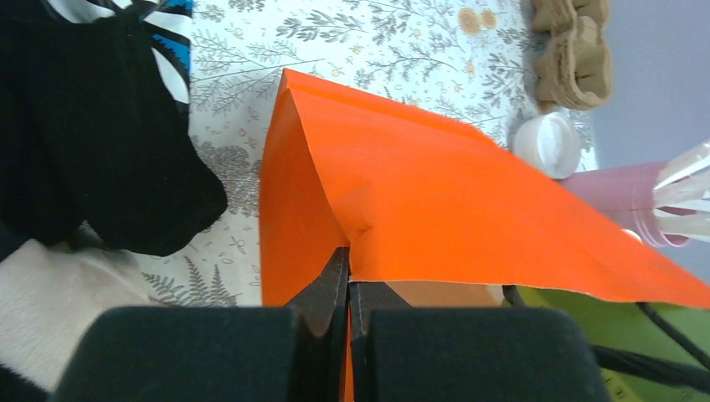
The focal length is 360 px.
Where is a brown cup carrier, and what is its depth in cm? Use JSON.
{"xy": [563, 75], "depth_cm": 49.0}
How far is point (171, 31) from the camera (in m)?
0.32
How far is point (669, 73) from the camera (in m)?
0.57
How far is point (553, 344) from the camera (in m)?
0.03
